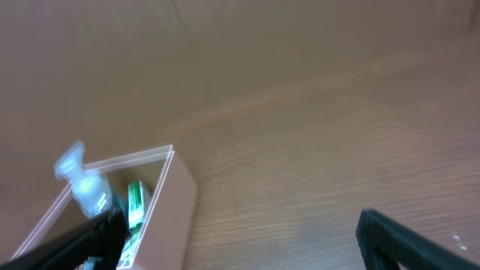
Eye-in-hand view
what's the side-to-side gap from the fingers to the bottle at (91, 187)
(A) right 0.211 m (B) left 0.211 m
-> B
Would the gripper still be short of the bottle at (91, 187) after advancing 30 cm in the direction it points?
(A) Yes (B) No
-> B
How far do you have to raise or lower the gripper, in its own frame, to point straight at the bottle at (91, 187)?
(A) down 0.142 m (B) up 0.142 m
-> A
